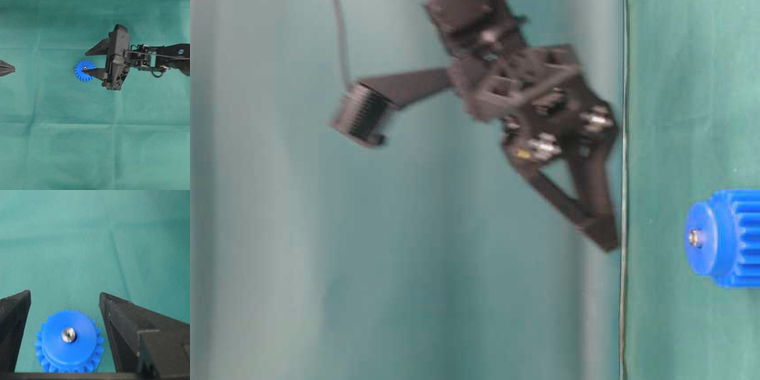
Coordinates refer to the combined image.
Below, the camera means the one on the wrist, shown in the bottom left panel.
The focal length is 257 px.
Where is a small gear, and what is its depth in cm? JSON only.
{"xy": [69, 344], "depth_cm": 22.4}
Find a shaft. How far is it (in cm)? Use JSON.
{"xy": [68, 334], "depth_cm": 22.4}
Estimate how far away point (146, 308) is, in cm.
28.9
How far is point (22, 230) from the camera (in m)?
0.346
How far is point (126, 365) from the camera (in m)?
0.114
